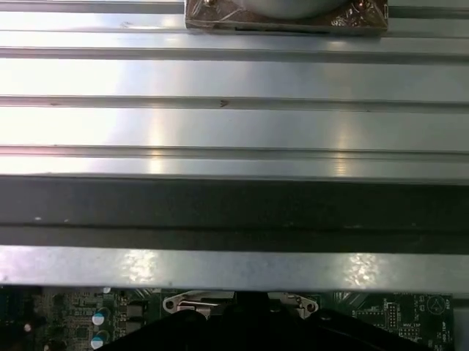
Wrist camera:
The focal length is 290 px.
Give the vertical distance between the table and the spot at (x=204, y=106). 0.00 metres.
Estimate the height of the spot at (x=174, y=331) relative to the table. 0.12 metres.
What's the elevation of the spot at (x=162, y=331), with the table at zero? 0.12 metres.
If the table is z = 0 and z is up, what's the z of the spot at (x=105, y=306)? 0.02 metres.
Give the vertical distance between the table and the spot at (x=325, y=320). 0.11 metres.
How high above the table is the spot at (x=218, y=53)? 0.00 metres.
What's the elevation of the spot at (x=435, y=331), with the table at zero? 0.02 metres.
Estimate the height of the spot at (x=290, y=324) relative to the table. 0.11 metres.
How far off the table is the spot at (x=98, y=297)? 0.02 metres.
